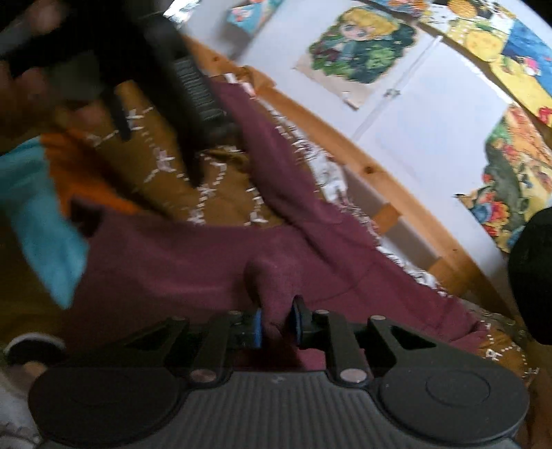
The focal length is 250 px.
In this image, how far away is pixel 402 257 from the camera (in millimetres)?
582

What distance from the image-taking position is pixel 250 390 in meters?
0.05

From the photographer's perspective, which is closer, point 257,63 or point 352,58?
point 352,58

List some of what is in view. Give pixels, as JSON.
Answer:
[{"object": "maroon shirt", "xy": [276, 276]}]

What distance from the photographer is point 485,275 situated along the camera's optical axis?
0.48 m

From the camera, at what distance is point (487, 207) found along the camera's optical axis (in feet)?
1.69

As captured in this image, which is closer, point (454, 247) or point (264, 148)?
point (264, 148)

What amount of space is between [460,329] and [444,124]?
529mm

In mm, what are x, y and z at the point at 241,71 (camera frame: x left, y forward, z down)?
(108, 625, -491)

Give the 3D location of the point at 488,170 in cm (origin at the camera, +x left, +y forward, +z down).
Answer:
(-57.0, 50.0, -18.6)

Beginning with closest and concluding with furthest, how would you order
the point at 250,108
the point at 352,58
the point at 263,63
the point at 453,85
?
the point at 250,108 < the point at 453,85 < the point at 352,58 < the point at 263,63

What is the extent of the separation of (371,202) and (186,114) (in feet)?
1.80

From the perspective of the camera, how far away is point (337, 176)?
0.58 meters

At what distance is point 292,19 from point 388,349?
3.247ft

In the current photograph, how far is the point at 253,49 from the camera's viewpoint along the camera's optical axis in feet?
2.35

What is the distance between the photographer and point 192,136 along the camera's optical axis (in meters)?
0.13

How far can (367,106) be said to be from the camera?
61.4cm

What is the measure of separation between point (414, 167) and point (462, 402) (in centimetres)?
67.7
